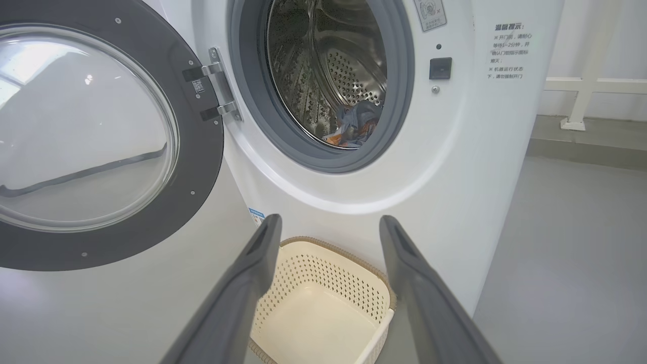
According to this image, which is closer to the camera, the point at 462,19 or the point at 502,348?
the point at 462,19

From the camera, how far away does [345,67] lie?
647 millimetres

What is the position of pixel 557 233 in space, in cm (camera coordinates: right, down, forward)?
(56.1, 12.7, 56.8)

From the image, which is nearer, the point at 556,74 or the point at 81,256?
the point at 81,256

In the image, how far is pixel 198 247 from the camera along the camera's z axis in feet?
2.484

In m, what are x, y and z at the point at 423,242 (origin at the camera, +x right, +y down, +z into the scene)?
(0.155, 0.096, 0.377)

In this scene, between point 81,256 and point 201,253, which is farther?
point 201,253

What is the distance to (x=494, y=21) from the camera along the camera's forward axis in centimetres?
20.3

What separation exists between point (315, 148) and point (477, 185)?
0.294m

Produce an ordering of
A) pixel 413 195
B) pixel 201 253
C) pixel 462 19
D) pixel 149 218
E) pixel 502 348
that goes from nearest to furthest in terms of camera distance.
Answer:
pixel 462 19, pixel 413 195, pixel 502 348, pixel 149 218, pixel 201 253

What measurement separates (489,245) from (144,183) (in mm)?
570

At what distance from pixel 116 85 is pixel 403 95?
42.5cm

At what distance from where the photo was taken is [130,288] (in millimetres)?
657

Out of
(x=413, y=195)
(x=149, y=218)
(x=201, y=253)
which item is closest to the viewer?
(x=413, y=195)

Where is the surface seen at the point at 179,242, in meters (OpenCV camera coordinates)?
(-0.456, 0.201, 0.782)

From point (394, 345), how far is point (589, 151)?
0.847 m

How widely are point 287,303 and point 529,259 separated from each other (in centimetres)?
54.2

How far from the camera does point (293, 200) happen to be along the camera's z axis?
1.738ft

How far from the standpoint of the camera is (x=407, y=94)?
298mm

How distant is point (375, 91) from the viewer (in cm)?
63.2

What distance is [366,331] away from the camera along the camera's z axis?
18.25 inches

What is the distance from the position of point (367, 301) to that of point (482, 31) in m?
0.452

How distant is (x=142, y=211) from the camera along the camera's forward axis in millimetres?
469
